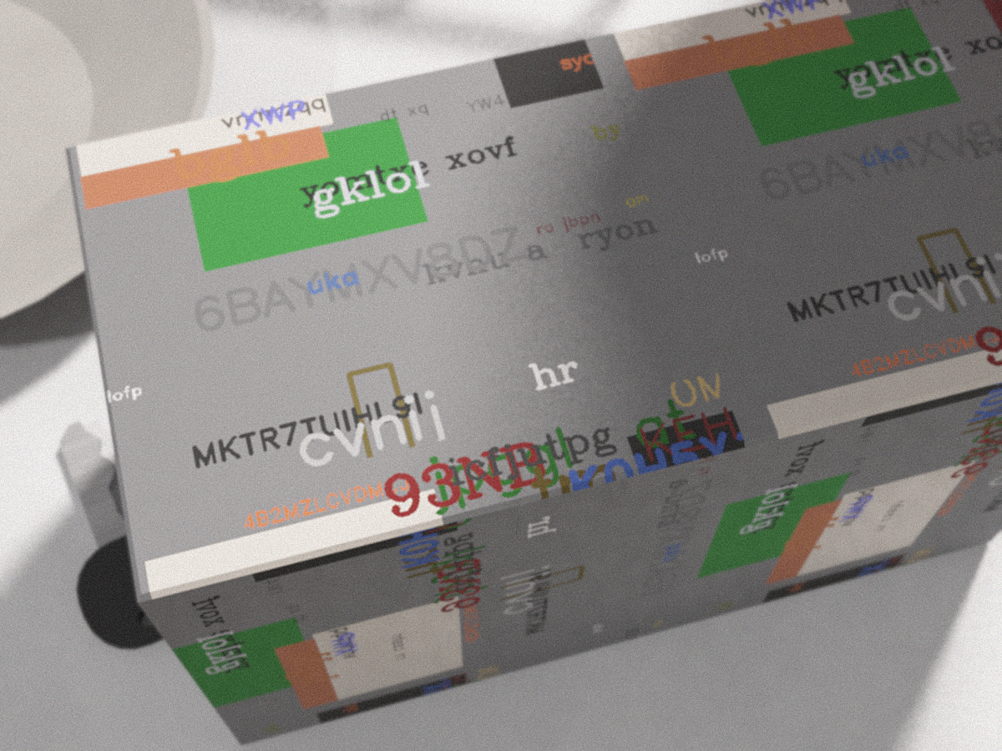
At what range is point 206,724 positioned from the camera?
0.27 m

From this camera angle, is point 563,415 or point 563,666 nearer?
point 563,415

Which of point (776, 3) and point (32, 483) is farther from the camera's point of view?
point (32, 483)

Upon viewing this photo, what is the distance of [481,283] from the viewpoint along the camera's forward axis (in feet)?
0.70

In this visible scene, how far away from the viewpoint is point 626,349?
0.679 ft

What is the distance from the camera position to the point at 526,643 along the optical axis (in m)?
0.26

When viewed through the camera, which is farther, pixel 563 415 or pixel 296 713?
pixel 296 713

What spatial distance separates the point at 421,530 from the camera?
0.19 meters

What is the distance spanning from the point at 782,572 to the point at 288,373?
0.11 m

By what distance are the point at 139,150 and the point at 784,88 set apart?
0.11m

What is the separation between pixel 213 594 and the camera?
0.635 feet

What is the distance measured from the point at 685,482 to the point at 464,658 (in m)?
0.07

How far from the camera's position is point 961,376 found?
0.673 feet

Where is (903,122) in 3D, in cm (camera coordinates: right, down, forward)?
(6.7, -4.2, 22.7)

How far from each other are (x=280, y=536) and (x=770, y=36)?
121 mm

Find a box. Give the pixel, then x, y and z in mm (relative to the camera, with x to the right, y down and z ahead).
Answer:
(551, 346), at (8, -4, 207)

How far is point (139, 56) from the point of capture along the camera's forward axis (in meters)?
0.33

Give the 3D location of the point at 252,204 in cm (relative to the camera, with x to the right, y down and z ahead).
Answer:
(-4.0, -2.8, 21.9)
